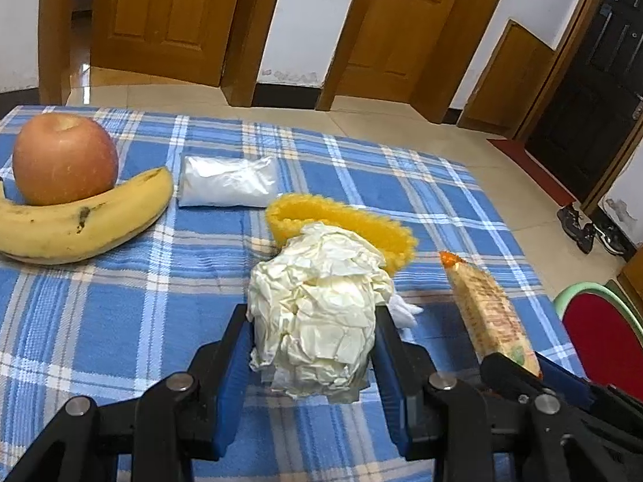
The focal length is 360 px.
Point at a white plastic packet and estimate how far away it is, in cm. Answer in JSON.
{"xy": [209, 182], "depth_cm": 23.0}
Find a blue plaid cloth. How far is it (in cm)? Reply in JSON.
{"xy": [145, 304], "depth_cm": 17.6}
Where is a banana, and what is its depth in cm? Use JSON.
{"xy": [62, 234], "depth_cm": 15.6}
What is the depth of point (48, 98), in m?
1.105
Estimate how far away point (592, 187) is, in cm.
208.2
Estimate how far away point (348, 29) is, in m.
1.500
